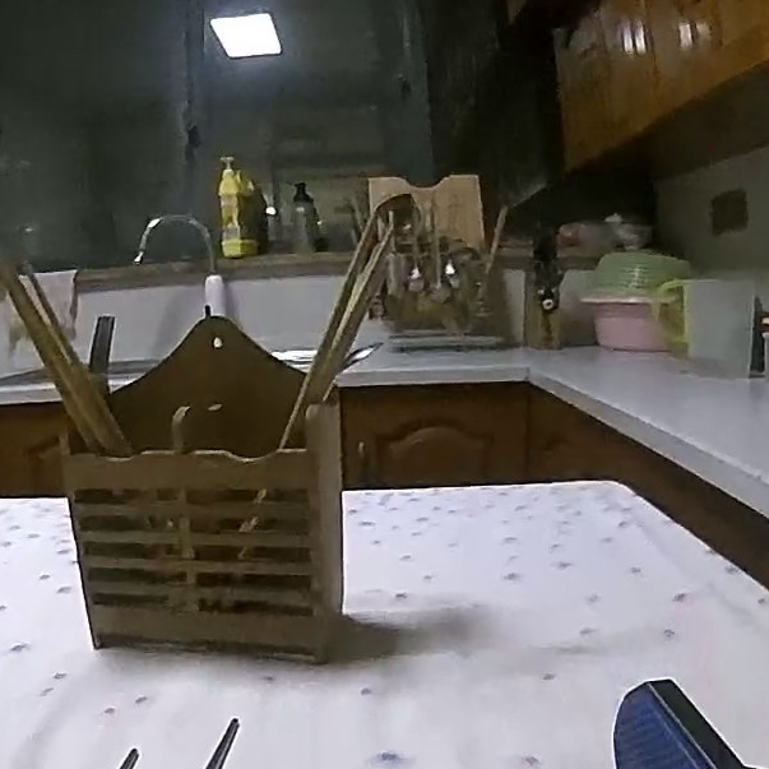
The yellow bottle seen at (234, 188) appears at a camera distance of 1924 mm.
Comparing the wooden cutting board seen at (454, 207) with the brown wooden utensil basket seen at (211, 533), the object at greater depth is the wooden cutting board.
